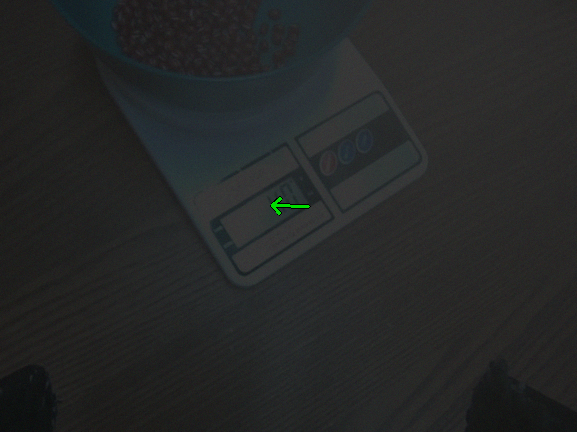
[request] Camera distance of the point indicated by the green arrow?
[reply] about 0.264m
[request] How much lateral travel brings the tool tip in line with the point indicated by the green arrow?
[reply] 0.001m right
